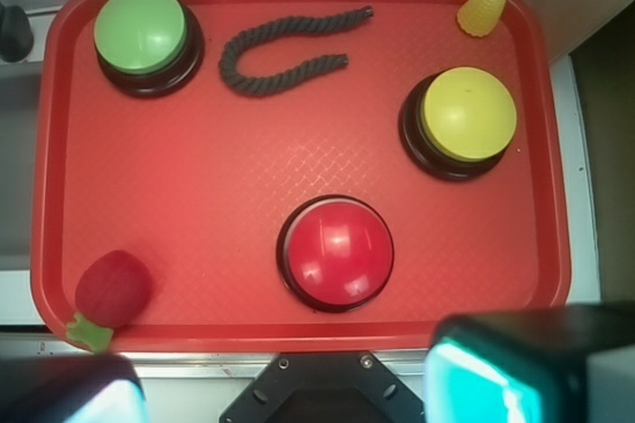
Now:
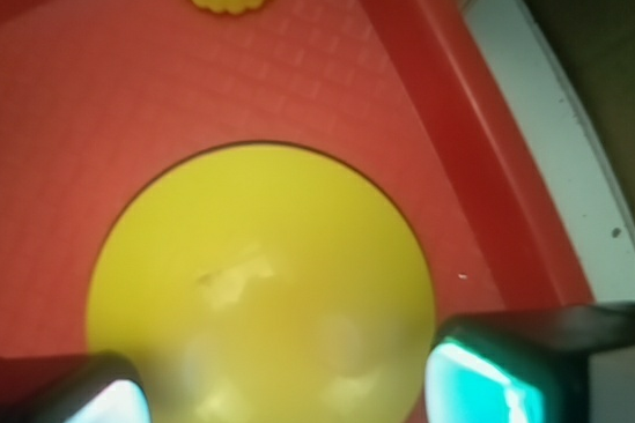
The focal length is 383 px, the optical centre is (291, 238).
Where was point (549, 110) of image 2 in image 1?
[569, 114]
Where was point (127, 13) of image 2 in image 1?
[436, 20]
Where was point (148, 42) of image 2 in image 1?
[440, 32]
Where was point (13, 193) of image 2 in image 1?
[379, 59]
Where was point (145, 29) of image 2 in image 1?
[440, 27]
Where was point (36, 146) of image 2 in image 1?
[392, 48]
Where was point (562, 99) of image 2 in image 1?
[576, 113]
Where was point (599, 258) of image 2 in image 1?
[570, 173]
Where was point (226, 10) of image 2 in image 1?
[470, 33]
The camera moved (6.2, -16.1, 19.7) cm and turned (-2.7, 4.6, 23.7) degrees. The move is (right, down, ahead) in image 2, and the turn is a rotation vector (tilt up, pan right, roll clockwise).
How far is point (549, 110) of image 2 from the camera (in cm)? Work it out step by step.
Same point in image 1: (569, 114)
Lens distortion: too large to triangulate
Estimated depth ~ 12.3 cm
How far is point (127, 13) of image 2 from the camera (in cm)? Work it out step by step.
Same point in image 1: (436, 20)
Lens distortion: too large to triangulate
Estimated depth ~ 11.3 cm
